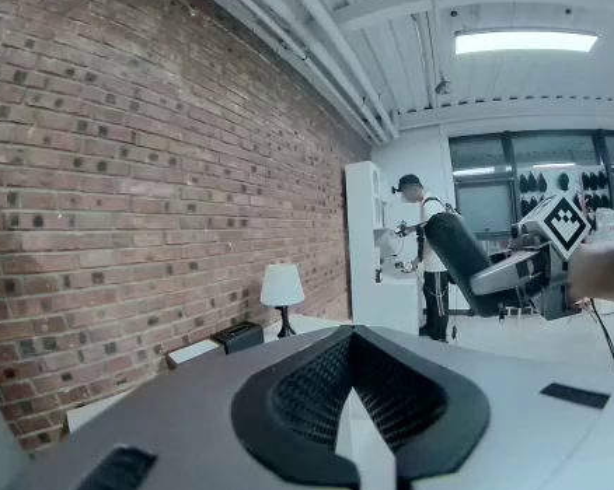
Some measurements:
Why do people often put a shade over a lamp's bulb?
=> A shade softens the light and keeps the bare bulb from glaring in people's eyes.
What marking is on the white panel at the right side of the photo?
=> It has a black and white square marker pattern, turned like a diamond.
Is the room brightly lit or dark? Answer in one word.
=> Bright
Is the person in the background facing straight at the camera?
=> No, the person is turned toward the white shelving unit.
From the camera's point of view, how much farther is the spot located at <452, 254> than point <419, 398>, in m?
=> 0.17
